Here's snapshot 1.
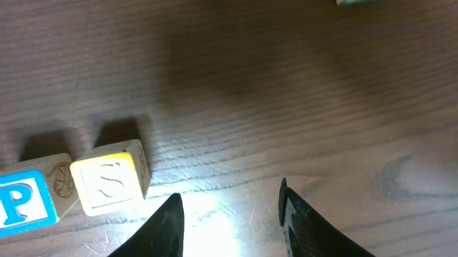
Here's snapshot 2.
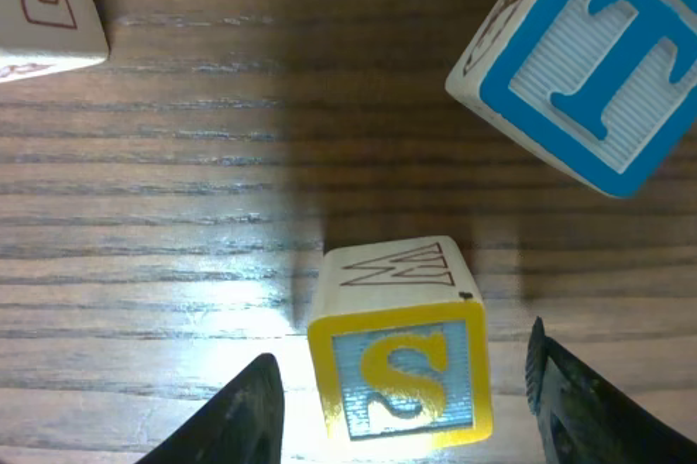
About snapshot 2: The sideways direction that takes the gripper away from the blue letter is left.
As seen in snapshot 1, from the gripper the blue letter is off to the left.
